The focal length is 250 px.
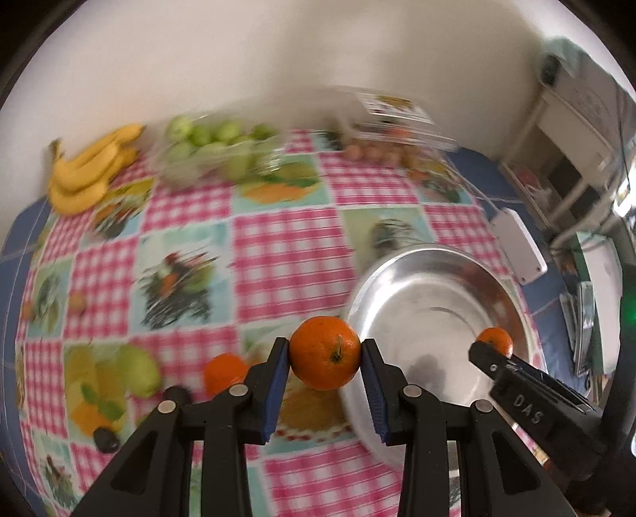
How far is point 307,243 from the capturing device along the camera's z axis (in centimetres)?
25.8

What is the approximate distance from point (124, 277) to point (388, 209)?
1.092 ft

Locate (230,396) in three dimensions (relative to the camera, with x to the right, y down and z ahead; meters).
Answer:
(-0.030, 0.039, 0.070)

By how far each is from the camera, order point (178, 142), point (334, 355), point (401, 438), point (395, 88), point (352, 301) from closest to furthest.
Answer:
point (401, 438) → point (334, 355) → point (352, 301) → point (178, 142) → point (395, 88)

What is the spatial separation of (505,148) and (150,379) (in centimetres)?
81.6

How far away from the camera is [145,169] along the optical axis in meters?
0.29

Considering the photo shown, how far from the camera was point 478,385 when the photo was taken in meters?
0.21

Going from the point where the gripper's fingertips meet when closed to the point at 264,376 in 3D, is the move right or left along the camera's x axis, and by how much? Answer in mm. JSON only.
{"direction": "left", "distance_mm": 21}

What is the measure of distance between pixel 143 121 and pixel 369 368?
47.0 cm

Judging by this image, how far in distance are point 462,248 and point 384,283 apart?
5.85 inches

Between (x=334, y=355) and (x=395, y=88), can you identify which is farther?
(x=395, y=88)

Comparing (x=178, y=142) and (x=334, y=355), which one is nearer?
(x=334, y=355)

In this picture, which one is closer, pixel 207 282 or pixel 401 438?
pixel 401 438

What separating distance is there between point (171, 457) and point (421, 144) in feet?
1.25

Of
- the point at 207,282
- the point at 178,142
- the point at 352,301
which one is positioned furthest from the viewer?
the point at 178,142

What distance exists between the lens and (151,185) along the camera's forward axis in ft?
0.91

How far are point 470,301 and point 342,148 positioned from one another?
28.7 cm

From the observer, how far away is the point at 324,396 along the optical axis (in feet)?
0.64

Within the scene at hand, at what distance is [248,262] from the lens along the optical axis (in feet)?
0.79

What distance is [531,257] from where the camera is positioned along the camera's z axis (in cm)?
25.8

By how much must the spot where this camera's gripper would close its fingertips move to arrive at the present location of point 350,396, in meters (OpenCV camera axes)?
(0.021, 0.052, 0.036)

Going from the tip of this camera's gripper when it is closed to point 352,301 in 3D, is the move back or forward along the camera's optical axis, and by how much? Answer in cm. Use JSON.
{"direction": "forward", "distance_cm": 7.1}

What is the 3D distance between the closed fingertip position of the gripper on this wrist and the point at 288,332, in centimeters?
9.1

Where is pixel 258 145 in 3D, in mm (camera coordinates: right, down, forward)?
(-75, -158, 250)

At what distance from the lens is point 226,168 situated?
258 millimetres

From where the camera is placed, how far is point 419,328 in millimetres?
233

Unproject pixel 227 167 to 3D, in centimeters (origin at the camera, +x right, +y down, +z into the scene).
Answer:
(-11.4, -13.6, 25.6)
